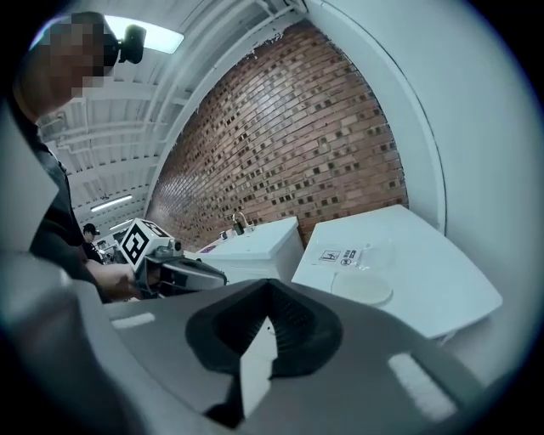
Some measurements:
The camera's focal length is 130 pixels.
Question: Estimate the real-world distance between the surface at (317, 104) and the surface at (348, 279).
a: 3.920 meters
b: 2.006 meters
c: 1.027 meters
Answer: c: 1.027 meters

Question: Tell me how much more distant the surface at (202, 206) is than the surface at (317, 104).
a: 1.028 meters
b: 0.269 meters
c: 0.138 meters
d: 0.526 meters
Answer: a: 1.028 meters

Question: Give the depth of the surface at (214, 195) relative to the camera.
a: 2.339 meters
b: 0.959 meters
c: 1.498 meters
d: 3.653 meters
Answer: c: 1.498 meters

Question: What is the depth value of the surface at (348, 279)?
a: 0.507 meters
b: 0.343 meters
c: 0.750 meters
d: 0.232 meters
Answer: b: 0.343 meters

